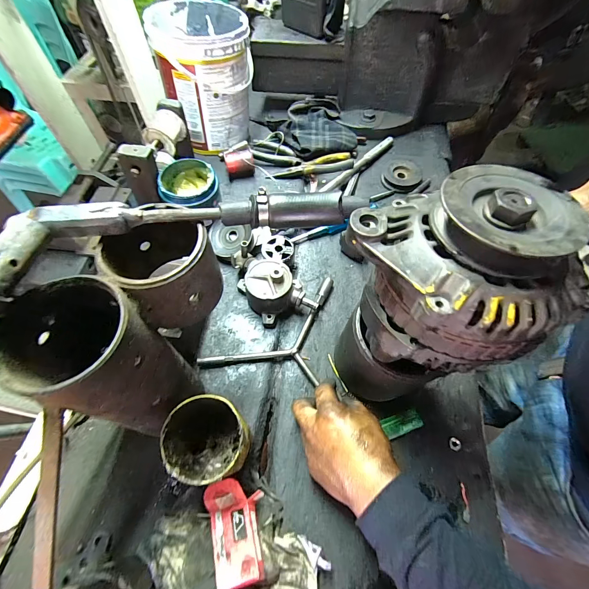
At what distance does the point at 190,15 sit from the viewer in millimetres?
569

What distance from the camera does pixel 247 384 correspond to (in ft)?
1.38

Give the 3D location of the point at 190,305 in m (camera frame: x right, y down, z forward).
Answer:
(-0.092, 0.009, 0.271)

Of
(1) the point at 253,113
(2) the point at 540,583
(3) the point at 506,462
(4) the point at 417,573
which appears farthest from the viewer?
(2) the point at 540,583

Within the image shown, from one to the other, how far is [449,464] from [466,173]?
34.9 centimetres

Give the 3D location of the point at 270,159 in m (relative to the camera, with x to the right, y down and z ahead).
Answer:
(-0.049, -0.279, 0.625)

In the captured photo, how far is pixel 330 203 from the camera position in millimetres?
262

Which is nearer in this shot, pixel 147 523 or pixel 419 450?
pixel 147 523

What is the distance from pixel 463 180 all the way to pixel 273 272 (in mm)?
265

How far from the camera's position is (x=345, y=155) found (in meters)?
0.61

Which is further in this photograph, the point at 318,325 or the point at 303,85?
the point at 303,85

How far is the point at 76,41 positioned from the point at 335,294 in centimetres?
138.7

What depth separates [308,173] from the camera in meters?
0.60

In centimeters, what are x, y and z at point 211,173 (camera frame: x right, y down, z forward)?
(-13.1, -19.1, 47.8)

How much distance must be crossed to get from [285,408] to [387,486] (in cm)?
15.9

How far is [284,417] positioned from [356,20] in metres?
0.68

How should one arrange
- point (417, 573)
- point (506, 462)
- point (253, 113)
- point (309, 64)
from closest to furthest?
point (417, 573) → point (506, 462) → point (309, 64) → point (253, 113)

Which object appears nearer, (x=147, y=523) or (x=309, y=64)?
(x=147, y=523)

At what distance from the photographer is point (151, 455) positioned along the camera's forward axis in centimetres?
37.2

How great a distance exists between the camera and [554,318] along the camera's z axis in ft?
0.65

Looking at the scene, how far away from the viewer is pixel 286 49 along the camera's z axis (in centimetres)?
60.7

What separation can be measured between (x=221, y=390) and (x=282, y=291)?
0.16 m

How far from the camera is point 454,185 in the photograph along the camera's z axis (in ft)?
0.69
